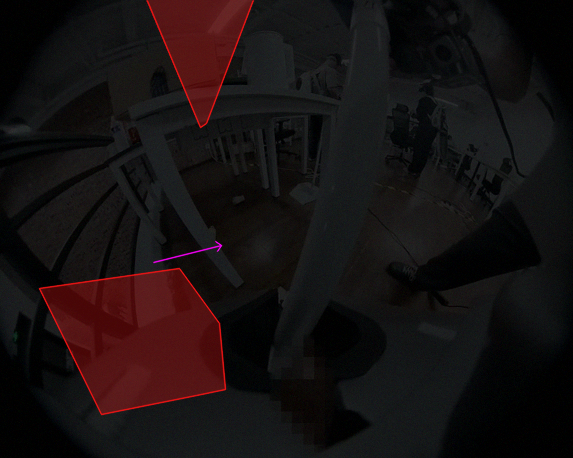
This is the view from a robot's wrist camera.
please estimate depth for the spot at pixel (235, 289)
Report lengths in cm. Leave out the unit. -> 64.0
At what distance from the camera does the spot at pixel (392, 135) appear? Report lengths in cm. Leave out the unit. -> 192.2
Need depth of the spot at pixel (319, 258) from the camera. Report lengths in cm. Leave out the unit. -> 6.5
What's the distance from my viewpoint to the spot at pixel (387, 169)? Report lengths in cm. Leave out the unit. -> 187.2
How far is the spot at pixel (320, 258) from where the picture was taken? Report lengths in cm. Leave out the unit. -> 6.5
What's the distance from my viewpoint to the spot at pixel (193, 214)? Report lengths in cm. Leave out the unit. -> 34.2
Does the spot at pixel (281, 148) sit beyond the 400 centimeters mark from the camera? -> nope
